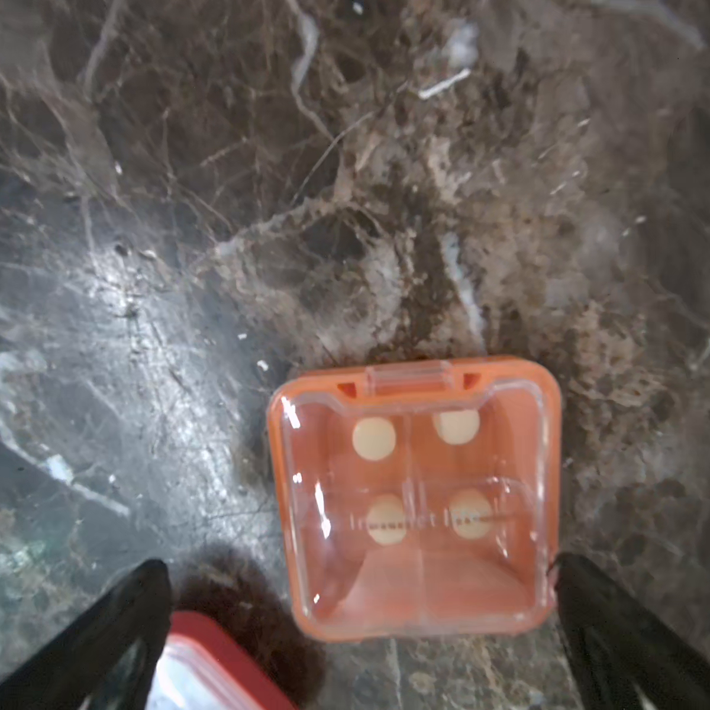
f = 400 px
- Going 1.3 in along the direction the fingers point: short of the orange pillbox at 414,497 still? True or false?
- False
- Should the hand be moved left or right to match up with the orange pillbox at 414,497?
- Right
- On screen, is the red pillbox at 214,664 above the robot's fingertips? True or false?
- False
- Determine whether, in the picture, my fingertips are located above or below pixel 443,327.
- Below
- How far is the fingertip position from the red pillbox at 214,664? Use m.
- 0.054 m
